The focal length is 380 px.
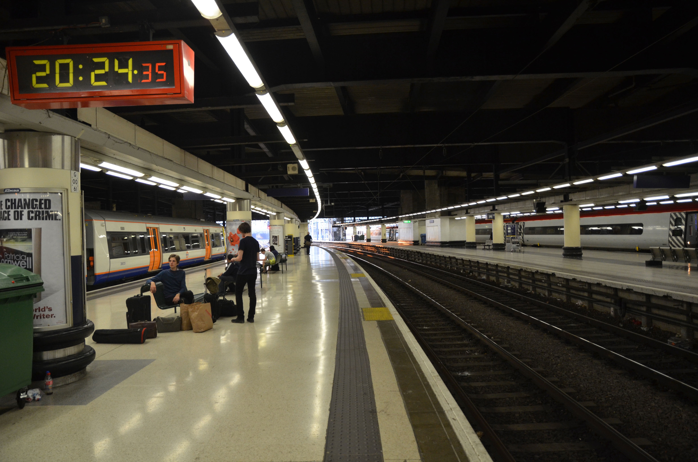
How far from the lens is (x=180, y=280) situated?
6668 millimetres

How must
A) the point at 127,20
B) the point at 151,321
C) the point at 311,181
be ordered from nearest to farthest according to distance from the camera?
the point at 127,20, the point at 151,321, the point at 311,181

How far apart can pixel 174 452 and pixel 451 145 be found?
11.4 m

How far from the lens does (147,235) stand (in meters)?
15.6

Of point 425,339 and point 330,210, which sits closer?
point 425,339

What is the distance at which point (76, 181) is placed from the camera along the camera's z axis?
14.3 ft

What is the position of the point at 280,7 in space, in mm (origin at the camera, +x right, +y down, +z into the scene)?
(-935, -3040, 5133)

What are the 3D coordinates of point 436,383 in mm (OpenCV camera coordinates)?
(892, 1558, 3855)

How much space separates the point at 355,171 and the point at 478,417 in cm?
1446

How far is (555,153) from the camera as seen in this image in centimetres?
1127

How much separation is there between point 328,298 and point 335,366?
5.22 metres

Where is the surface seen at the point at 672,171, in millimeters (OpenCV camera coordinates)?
(12372, -2287, 14461)

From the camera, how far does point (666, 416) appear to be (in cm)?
414

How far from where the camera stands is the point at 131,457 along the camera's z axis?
2.66 metres

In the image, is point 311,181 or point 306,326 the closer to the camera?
point 306,326

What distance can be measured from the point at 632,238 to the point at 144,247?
26509mm

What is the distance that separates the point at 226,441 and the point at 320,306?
5.58m

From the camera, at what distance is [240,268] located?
6.62 metres

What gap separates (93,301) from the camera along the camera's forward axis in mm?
9555

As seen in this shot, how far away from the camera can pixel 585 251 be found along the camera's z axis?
1031 inches

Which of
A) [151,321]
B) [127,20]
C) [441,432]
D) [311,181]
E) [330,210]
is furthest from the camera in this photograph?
[330,210]

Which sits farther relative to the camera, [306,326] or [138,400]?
[306,326]

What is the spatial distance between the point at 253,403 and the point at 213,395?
465 millimetres
